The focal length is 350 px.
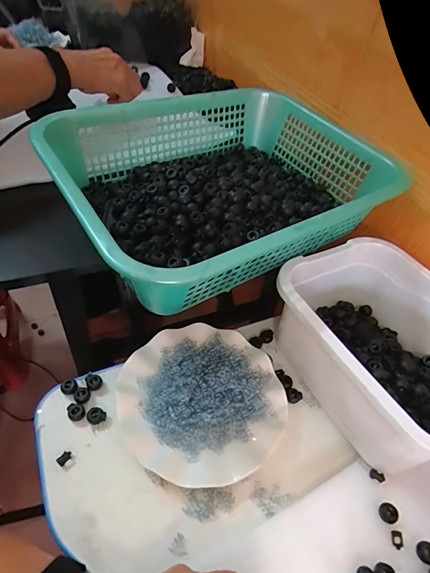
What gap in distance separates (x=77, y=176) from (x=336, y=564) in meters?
0.505

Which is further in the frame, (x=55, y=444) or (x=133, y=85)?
(x=133, y=85)

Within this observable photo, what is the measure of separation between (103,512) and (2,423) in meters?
0.877

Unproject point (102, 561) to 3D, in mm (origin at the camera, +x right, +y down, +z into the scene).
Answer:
(-99, 242, 308)

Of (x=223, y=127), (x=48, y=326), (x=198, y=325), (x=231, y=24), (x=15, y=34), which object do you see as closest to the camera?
(x=198, y=325)

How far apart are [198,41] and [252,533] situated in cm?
95.6

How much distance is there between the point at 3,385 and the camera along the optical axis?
3.293 ft

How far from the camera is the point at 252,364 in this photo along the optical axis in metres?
0.433

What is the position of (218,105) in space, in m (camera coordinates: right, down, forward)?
(0.006, -0.273, 0.528)

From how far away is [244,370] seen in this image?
416 millimetres

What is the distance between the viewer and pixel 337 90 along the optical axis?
101.6 cm

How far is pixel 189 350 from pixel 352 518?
24.2 centimetres

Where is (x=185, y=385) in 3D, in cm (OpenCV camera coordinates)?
(-3.3, 11.0, 39.0)

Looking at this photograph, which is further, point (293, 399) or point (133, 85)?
point (133, 85)

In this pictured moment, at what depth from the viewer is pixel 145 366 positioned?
42.4 cm

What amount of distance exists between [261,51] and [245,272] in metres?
0.789

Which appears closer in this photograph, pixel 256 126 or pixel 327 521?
pixel 327 521

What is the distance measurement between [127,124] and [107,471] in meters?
0.420

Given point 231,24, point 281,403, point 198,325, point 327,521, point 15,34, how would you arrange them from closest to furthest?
point 327,521 < point 281,403 < point 198,325 < point 15,34 < point 231,24

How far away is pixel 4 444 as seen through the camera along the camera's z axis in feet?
3.336

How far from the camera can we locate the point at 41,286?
133.4 centimetres

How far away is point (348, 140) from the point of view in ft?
1.587

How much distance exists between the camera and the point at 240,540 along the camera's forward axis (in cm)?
33.0
